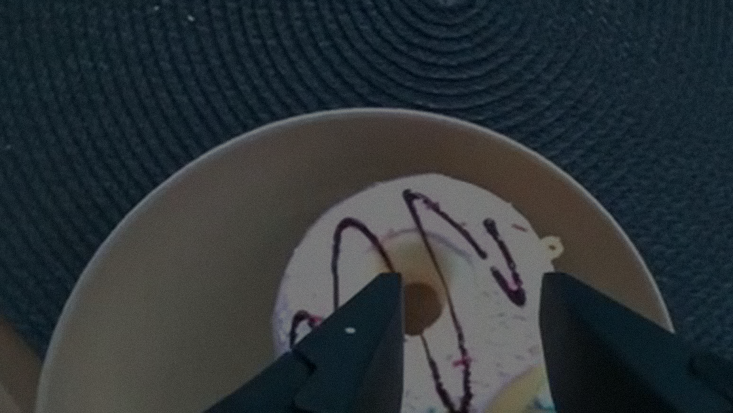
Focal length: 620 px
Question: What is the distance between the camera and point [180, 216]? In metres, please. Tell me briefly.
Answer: The camera is 0.195 meters from point [180, 216].

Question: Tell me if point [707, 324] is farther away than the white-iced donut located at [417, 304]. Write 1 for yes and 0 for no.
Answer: 1

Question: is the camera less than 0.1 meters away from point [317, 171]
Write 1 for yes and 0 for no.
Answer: 0

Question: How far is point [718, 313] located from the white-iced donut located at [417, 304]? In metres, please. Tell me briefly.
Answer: 0.129 meters or so.

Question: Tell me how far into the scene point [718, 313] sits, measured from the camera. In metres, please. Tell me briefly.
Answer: The camera is 0.223 meters from point [718, 313].

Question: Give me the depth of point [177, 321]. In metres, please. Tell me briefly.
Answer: Around 0.210 meters.

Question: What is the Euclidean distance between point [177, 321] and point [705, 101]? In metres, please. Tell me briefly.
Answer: They're about 0.208 meters apart.

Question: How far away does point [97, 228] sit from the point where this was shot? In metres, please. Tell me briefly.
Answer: Close to 0.222 meters.

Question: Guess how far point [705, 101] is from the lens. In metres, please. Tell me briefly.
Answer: I'd say 0.223 meters.

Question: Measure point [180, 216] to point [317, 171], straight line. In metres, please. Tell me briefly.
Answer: They're about 0.044 meters apart.

